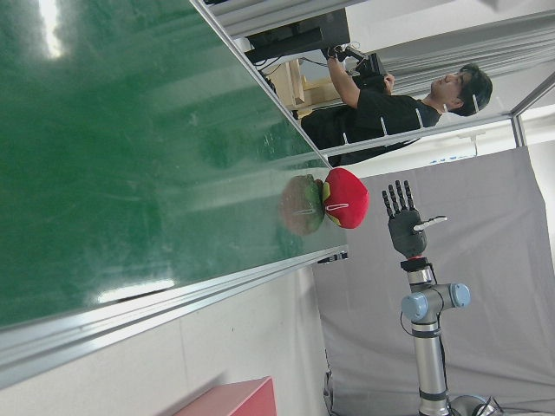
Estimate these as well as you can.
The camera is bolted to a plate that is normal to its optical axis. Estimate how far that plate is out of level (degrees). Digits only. 77
